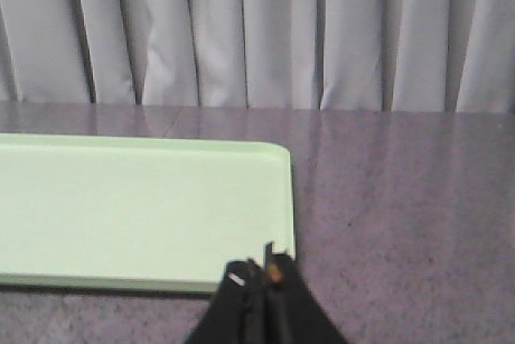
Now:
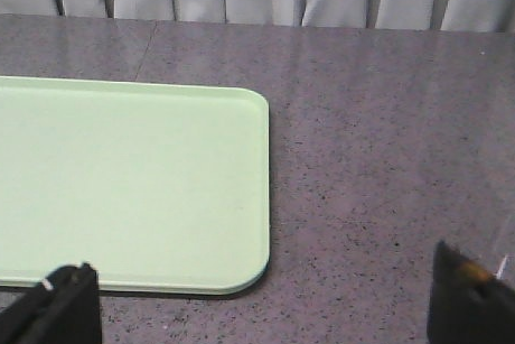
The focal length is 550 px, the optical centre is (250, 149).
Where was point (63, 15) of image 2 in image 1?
[94, 102]
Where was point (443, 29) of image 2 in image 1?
[459, 111]
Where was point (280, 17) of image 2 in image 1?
[299, 102]
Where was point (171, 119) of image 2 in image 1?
[194, 168]
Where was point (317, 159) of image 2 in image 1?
[341, 198]
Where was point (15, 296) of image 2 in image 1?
[27, 296]
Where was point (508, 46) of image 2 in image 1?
out of view
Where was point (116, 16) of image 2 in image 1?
[144, 103]
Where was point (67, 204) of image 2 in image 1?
[88, 226]
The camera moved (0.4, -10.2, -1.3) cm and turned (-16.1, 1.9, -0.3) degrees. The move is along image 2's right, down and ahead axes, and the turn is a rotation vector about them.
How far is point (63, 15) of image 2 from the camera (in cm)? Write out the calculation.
Same point in image 1: (94, 102)
Lens distortion: small
Without the rotation = (94, 102) rotated by (16.1, -1.9, 0.3) degrees = (63, -64)
Shift in y = -64 - 15 = -79 px
Pixels from centre = -64 - 149 = -213 px
Depth = (focal length × move down - pixels from centre × move ahead) / shift = (550 × (-10.2) - (-213) × (-1.3)) / (-79) = (-5610 - 276.9) / (-79) = -5886.9 / (-79) = 74.5 cm
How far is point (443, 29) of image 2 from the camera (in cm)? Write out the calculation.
Same point in image 1: (459, 111)
Lens distortion: small
Without the rotation = (459, 111) rotated by (16.1, -1.9, 0.3) degrees = (451, -49)
Shift in y = -49 - 29 = -78 px
Pixels from centre = -49 - 149 = -198 px
Depth = (focal length × move down - pixels from centre × move ahead) / shift = (550 × (-10.2) - (-198) × (-1.3)) / (-78) = (-5610 - 257.4) / (-78) = -5867.4 / (-78) = 75.2 cm
